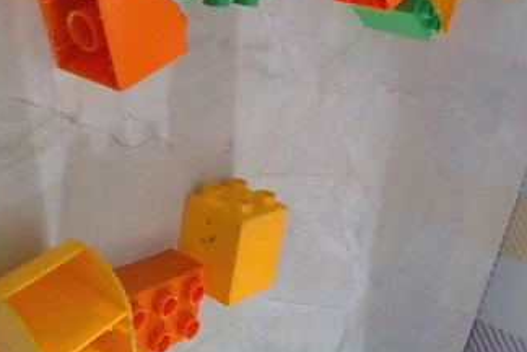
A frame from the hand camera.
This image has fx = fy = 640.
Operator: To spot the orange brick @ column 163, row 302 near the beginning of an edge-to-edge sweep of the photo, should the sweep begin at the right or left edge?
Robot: left
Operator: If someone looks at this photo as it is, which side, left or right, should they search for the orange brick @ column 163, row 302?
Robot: left
